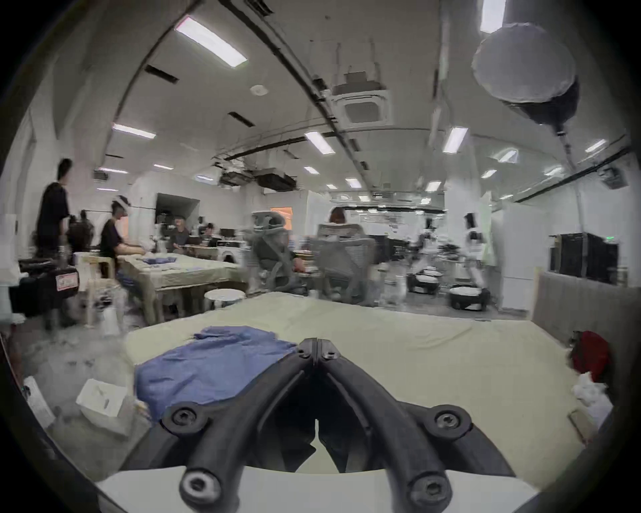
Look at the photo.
distance camera to the spot at (157, 264) ... 1.58 m
the spot at (179, 355) observed depth ... 0.47 m
distance to the spot at (301, 207) minus distance to the spot at (159, 277) ... 6.26 m
closer: the spot at (206, 294) or the spot at (425, 331) ... the spot at (425, 331)
the spot at (368, 312) camera depth ... 1.12 m
the spot at (368, 312) / the spot at (301, 207) distance ... 6.87 m
range the spot at (179, 355) to the spot at (206, 294) ... 0.96 m
